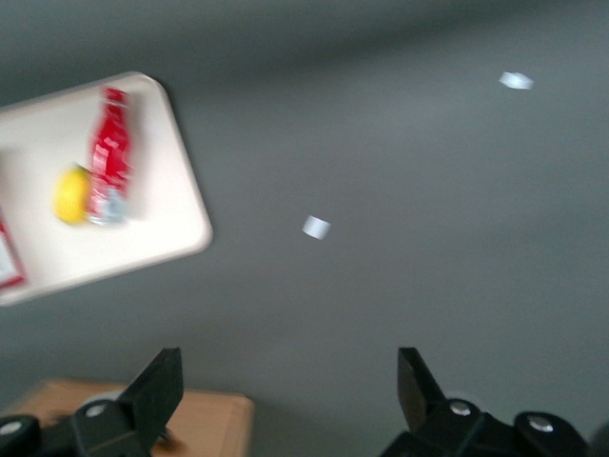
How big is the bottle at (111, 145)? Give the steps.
Real size ≈ 19.2 cm
Opposite edges: (106, 224), (116, 88)
Size in the image = √((116 − 106)² + (224 − 88)²) = 136 px
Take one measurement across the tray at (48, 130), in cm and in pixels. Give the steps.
Real size ≈ 27.3 cm
Opposite edges: (56, 93), (108, 275)
Size in the image = √((108 − 56)² + (275 − 93)²) = 189 px
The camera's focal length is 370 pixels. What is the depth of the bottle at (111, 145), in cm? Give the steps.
Depth = focal length × real size ÷ size in the image = 370 × 19.2 ÷ 136 = 52.2 cm
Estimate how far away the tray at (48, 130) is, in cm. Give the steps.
Depth = focal length × real size ÷ size in the image = 370 × 27.3 ÷ 189 = 53.4 cm
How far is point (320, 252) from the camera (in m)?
0.583
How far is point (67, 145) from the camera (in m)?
0.540
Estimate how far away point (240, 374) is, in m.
0.618
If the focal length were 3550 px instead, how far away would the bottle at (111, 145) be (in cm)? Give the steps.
Depth = focal length × real size ÷ size in the image = 3550 × 19.2 ÷ 136 = 501.2 cm
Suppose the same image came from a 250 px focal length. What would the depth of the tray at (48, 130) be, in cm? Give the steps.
Depth = focal length × real size ÷ size in the image = 250 × 27.3 ÷ 189 = 36.1 cm
